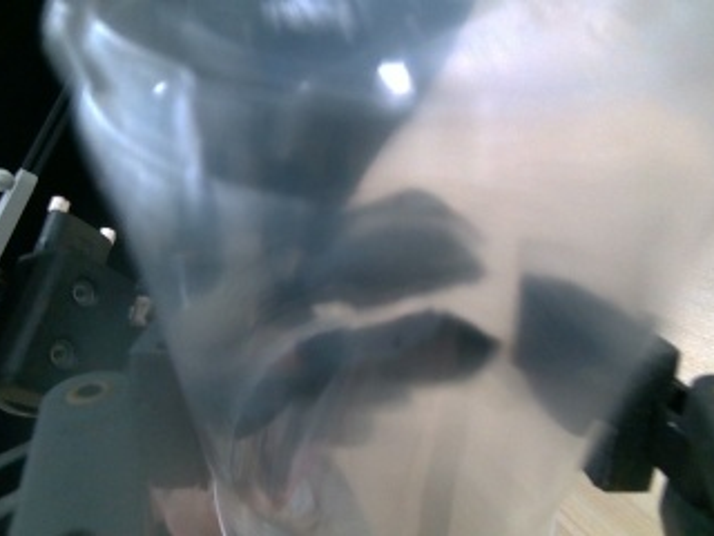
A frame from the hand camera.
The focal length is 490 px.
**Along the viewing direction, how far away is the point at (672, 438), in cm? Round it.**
7

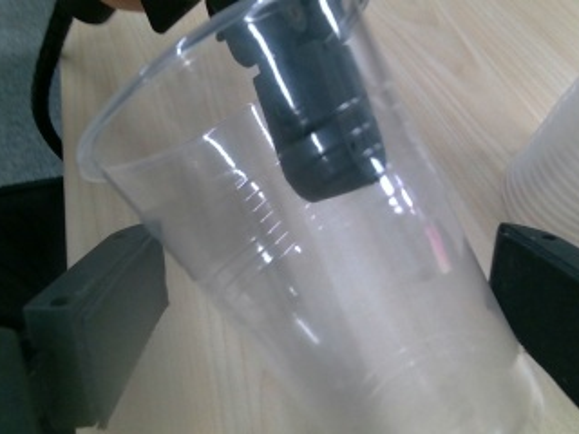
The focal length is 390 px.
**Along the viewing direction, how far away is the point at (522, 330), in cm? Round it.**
9

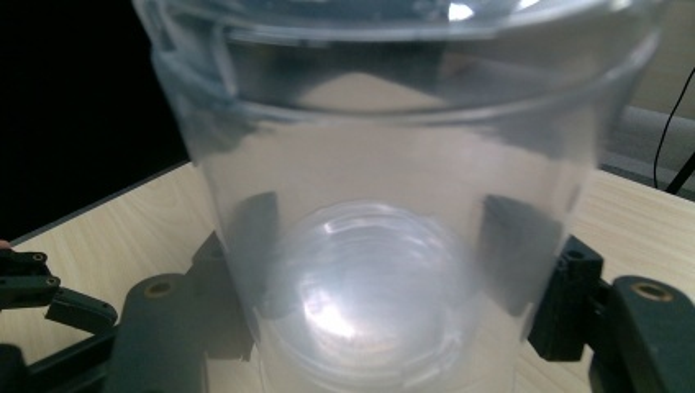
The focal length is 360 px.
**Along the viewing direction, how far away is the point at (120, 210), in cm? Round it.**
41

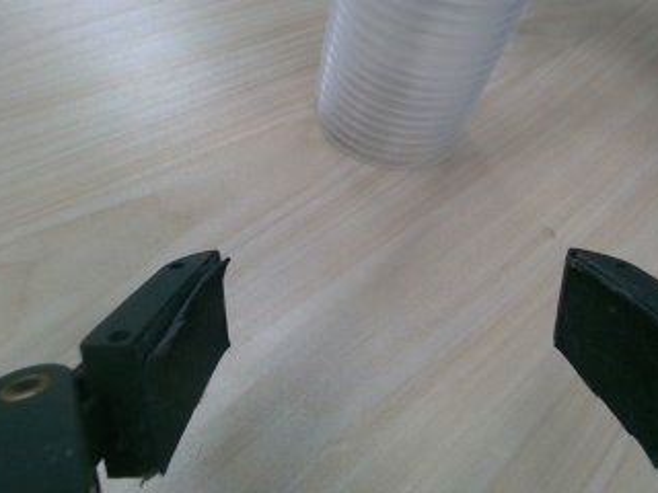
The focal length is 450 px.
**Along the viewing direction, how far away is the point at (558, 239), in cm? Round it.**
19

